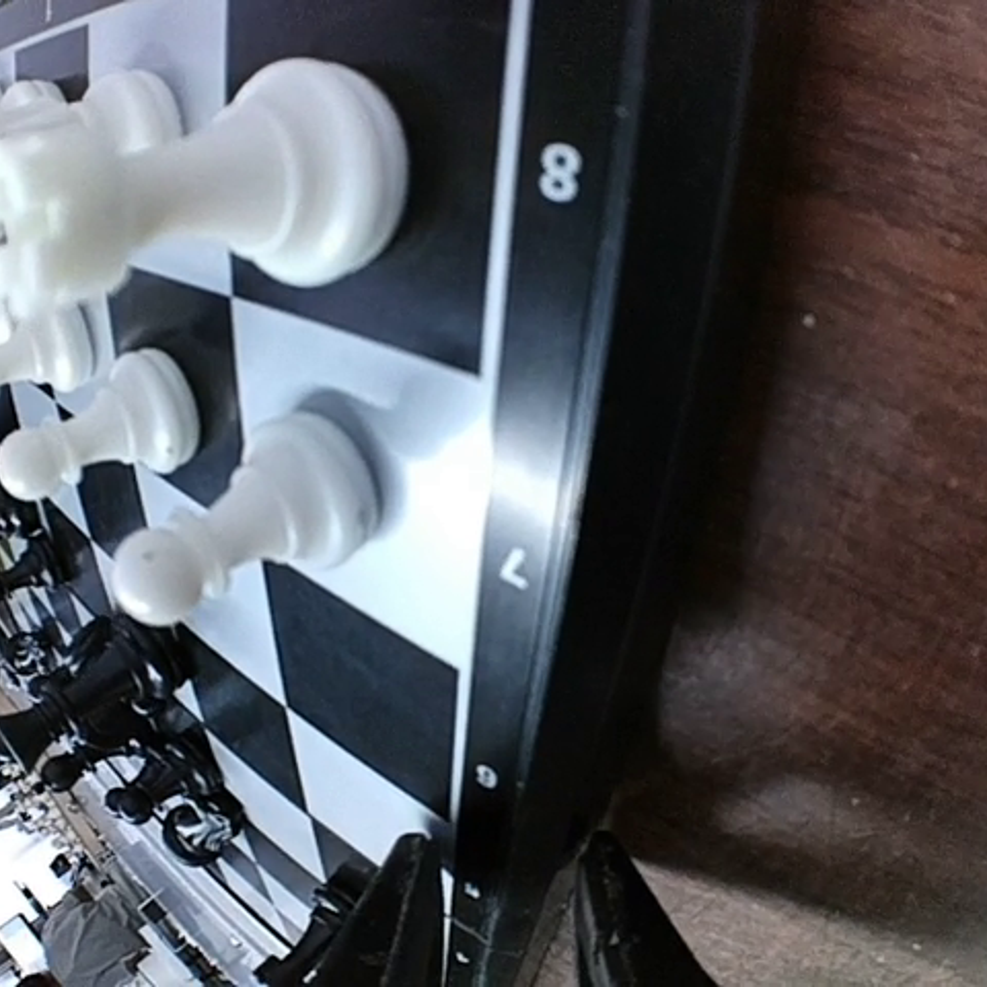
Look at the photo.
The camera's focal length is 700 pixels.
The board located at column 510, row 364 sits eight centimetres from the gripper's fingertips.
